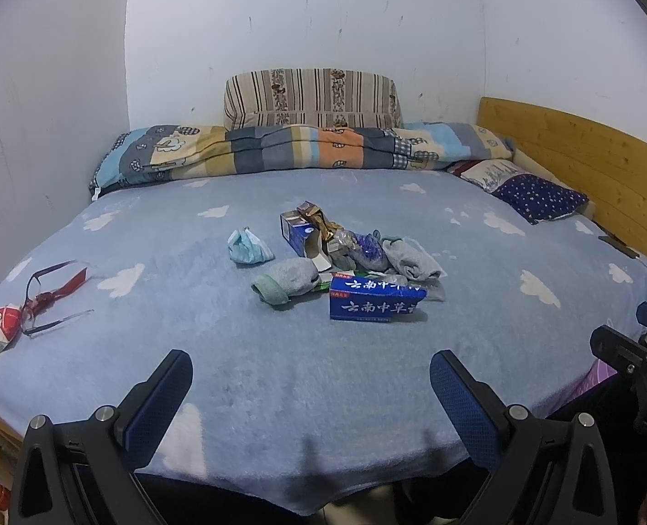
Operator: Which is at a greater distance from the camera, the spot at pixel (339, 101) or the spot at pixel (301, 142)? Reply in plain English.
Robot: That would be the spot at pixel (339, 101).
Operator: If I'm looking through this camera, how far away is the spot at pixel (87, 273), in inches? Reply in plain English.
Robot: Estimated at 15.4 in.
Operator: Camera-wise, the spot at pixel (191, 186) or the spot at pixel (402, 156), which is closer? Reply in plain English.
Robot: The closer one is the spot at pixel (191, 186).
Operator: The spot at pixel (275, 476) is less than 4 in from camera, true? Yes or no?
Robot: no
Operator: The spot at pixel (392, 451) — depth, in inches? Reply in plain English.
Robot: That's 8.3 in.
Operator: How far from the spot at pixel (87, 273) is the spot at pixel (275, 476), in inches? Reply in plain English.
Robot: Approximately 19.0 in.
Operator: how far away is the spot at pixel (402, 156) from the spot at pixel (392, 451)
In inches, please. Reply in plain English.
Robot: Around 39.4 in, point to point.
